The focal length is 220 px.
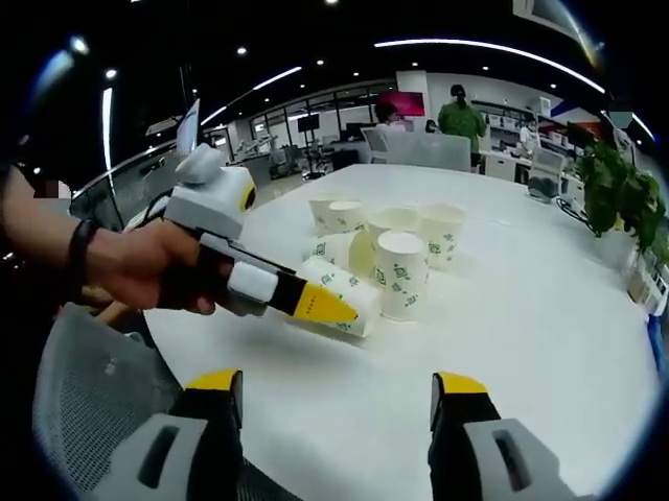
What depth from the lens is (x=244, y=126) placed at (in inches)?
184.86

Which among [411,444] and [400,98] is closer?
[411,444]

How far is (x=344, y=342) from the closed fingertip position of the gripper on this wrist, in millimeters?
107

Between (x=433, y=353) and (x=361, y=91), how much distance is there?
5.554m

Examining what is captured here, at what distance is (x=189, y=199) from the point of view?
0.442 ft

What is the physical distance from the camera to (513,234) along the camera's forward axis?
368 mm

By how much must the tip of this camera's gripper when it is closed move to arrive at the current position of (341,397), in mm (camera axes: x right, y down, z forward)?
(-6, 66, 50)

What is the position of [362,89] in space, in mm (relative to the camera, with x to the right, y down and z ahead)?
(609, -4100, 3823)

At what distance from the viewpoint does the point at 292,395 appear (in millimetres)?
183

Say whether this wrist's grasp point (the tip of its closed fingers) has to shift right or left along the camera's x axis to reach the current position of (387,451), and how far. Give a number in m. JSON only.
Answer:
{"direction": "right", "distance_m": 0.030}

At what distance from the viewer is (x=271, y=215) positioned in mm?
612

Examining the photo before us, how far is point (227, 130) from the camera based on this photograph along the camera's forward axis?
459.8cm

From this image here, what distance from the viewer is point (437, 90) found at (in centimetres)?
310.3

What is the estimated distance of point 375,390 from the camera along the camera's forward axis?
178 mm

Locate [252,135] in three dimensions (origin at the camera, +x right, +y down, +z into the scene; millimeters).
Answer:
(-2259, -3563, 4872)

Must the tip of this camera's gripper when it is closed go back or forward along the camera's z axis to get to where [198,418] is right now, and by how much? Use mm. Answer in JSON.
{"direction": "back", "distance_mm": 75}

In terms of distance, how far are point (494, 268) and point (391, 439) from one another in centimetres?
29.8

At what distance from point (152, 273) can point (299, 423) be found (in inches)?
6.87

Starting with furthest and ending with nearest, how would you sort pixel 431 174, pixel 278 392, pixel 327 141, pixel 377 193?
1. pixel 327 141
2. pixel 431 174
3. pixel 377 193
4. pixel 278 392

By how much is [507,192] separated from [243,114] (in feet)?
20.694

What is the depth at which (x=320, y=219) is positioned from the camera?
1.326 feet

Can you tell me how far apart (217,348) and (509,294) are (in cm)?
40.2

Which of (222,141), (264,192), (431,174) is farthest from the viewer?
(222,141)

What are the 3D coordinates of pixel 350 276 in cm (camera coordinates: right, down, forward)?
(1.6, 1.0, 23.0)

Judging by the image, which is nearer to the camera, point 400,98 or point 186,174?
point 186,174

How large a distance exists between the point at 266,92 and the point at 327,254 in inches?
217.66

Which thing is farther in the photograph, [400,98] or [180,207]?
[400,98]
